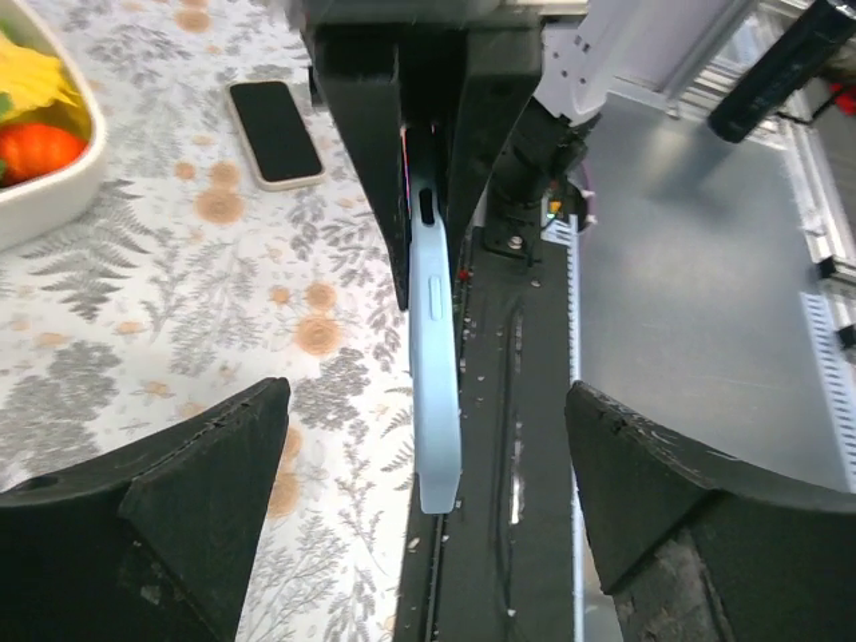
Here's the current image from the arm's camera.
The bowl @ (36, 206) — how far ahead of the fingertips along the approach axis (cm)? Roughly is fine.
about 26 cm
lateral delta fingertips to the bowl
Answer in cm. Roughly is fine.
left 32 cm
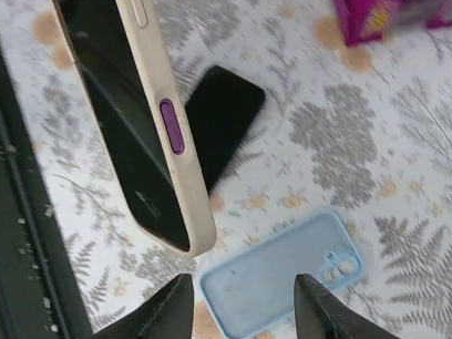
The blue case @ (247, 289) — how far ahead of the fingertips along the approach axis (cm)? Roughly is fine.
about 15 cm
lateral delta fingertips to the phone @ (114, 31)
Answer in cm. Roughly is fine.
left 4 cm
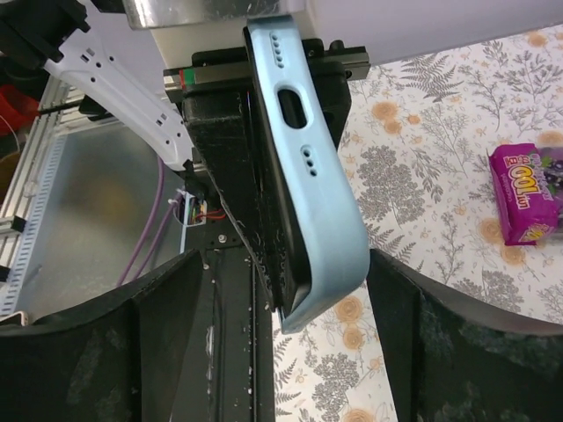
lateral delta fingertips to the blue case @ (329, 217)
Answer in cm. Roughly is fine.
right 1 cm
